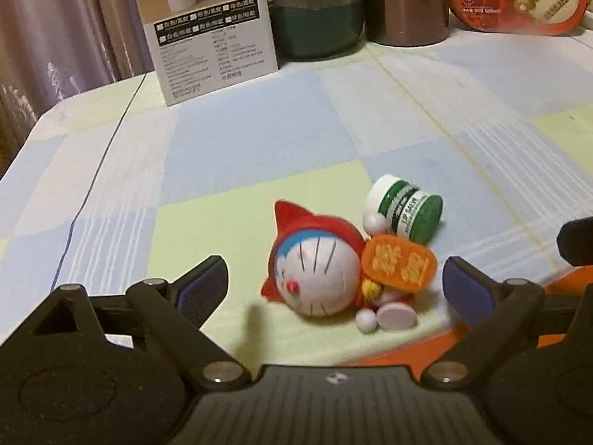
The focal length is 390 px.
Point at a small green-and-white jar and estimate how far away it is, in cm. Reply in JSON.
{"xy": [406, 209], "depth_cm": 18.7}
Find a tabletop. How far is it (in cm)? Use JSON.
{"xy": [253, 129], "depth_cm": 31.9}
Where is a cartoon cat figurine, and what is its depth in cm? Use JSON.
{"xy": [326, 273], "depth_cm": 14.9}
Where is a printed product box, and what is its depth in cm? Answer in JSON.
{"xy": [207, 5], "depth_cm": 34.4}
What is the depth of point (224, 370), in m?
0.060
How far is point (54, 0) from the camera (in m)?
0.952
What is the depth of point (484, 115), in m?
0.301
